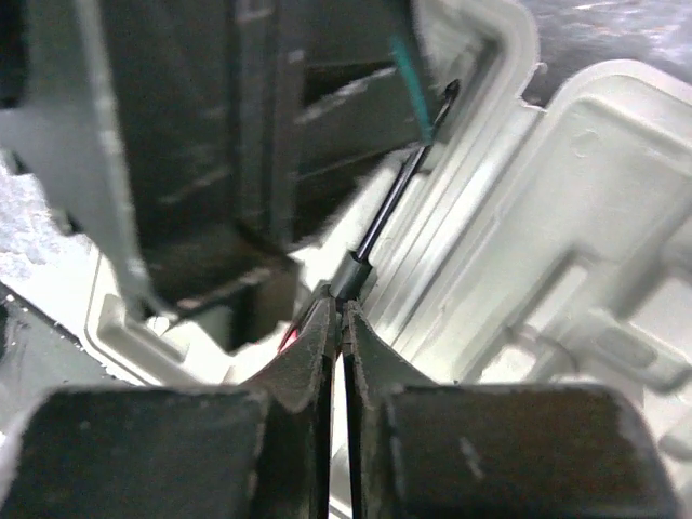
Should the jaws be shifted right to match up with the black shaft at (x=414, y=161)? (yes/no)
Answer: yes
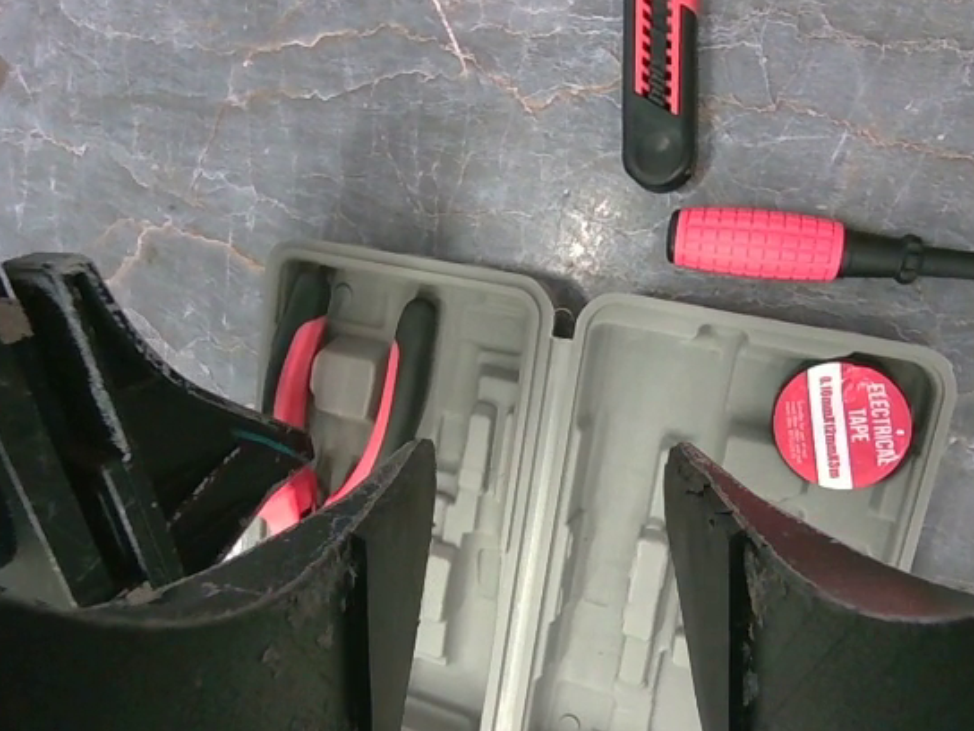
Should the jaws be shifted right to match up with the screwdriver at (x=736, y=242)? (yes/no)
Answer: yes
